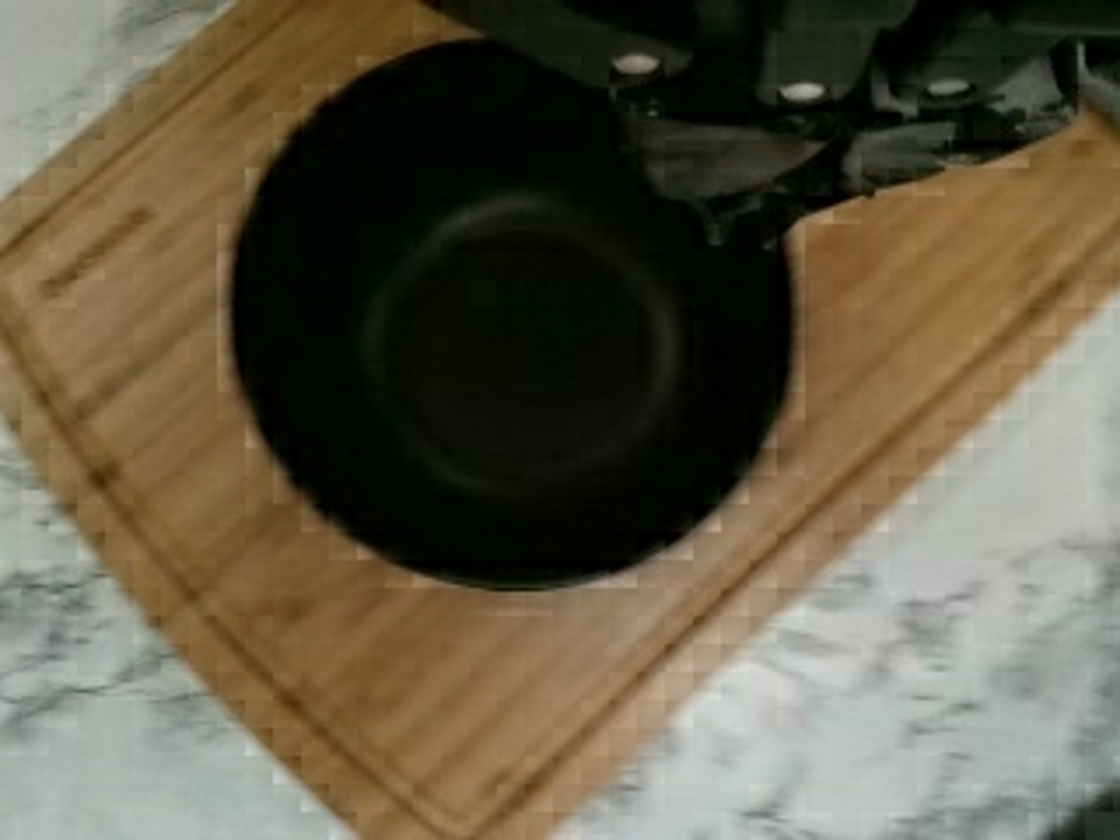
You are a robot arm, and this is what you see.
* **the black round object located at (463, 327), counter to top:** 8.2 cm
